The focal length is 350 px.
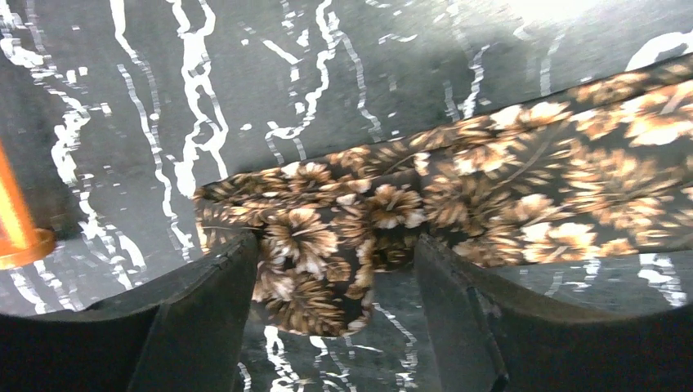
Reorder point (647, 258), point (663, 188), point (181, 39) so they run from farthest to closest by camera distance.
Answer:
1. point (181, 39)
2. point (647, 258)
3. point (663, 188)

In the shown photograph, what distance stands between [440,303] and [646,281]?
0.092m

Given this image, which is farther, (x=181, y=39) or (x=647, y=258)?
(x=181, y=39)

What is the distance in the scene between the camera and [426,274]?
0.134m

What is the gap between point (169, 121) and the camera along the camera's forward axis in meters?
0.194

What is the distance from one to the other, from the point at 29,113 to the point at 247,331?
0.207 meters

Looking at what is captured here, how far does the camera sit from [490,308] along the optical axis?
3.06 inches

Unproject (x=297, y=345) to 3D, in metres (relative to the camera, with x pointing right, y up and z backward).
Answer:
(-0.027, -0.094, -0.226)

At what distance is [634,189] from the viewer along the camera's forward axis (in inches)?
4.65

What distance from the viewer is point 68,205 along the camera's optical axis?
25.7 cm

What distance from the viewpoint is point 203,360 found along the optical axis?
0.307 feet

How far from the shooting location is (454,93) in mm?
138

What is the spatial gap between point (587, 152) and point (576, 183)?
0.011 m

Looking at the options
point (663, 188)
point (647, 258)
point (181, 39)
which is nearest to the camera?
point (663, 188)

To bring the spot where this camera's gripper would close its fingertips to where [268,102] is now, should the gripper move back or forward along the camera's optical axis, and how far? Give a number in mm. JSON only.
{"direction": "forward", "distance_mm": 18}

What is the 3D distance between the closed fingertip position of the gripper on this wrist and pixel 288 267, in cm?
2.2

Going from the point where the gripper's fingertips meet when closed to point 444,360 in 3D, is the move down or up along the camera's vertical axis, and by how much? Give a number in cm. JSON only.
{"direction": "down", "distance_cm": 3.3}

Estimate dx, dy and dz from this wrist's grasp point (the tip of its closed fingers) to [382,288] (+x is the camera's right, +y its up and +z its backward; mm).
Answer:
(25, -29, -36)

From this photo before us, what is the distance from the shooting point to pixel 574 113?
0.120 meters

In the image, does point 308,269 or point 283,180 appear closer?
point 308,269

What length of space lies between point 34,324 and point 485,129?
13.4cm

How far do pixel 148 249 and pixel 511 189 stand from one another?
0.230 metres

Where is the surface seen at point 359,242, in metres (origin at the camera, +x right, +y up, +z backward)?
(0.007, -0.016, -0.131)

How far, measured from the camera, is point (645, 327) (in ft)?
0.137

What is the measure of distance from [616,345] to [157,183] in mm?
227

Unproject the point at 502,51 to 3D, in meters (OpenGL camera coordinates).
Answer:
(0.059, 0.053, -0.127)
